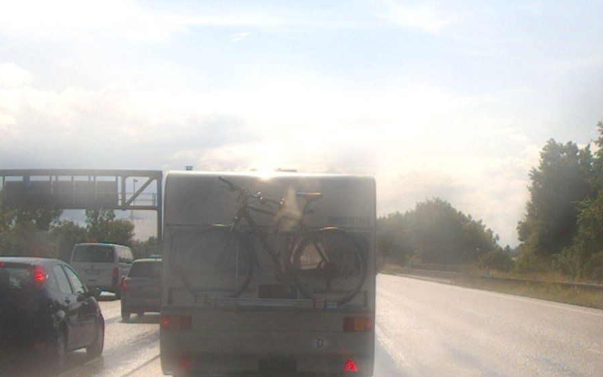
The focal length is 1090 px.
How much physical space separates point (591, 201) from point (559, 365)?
4159 cm

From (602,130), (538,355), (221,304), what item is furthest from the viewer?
(602,130)

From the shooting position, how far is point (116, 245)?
4029cm

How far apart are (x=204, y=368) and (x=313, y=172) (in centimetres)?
217

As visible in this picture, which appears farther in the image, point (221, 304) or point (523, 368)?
point (523, 368)

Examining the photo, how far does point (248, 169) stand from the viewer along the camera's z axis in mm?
11176

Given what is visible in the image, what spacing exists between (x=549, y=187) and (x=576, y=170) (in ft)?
6.59

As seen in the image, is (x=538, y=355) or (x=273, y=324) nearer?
(x=273, y=324)

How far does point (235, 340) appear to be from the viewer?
10.6 meters

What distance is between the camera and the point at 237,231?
10.5 metres

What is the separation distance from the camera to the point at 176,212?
35.5ft

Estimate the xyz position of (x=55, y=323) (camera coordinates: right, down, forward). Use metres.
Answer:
(-3.19, 1.67, 14.27)

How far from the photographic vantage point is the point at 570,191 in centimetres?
6591

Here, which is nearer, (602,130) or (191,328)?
(191,328)

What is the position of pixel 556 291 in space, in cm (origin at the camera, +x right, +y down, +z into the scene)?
(1115, 427, 4715)

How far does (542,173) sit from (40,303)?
56.1 meters

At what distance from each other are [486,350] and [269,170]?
843cm

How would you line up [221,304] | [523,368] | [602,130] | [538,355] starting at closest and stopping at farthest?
[221,304] < [523,368] < [538,355] < [602,130]

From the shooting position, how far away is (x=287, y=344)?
10622mm

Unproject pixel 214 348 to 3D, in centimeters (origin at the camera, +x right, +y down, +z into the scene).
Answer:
(-85, 148, 1057)

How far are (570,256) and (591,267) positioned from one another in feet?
27.0

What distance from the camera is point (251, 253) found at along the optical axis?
34.2 feet

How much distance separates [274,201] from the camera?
34.7 feet
